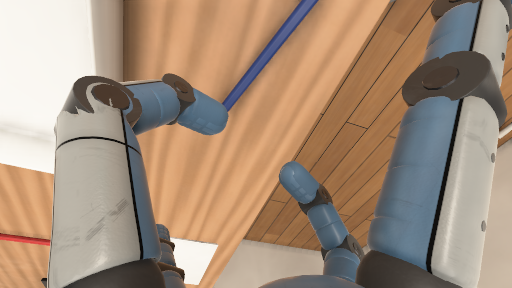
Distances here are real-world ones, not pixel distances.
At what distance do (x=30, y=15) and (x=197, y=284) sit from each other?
2.166ft

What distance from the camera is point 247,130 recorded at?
0.291 metres

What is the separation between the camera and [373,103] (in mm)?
1107

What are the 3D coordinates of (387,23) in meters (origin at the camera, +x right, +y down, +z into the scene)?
(0.528, -0.484, 0.880)

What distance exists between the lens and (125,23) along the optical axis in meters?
0.209

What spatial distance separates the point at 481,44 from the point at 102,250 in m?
0.095

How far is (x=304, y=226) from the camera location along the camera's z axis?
182.2 cm

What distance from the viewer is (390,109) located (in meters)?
1.131

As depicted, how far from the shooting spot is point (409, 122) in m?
0.056

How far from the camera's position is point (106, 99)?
6.0cm

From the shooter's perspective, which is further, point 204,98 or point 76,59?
point 76,59

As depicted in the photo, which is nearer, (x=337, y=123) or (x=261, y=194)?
(x=261, y=194)

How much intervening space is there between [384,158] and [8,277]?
5.427 ft

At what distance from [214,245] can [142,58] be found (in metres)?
0.398

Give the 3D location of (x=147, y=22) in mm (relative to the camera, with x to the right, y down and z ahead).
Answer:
(-104, -116, 209)

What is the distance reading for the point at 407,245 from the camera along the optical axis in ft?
0.134

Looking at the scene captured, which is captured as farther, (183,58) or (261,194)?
(261,194)

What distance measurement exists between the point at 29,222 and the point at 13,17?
39.8cm

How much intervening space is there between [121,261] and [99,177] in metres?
0.019

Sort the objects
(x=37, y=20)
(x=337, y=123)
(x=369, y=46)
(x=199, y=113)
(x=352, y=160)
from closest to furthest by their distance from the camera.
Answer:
(x=199, y=113) → (x=37, y=20) → (x=369, y=46) → (x=337, y=123) → (x=352, y=160)

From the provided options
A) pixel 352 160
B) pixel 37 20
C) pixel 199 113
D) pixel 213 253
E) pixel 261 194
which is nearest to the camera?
pixel 199 113

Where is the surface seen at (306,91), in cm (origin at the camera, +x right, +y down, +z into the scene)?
(5.9, -6.2, 25.7)

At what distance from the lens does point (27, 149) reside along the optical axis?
26.5cm
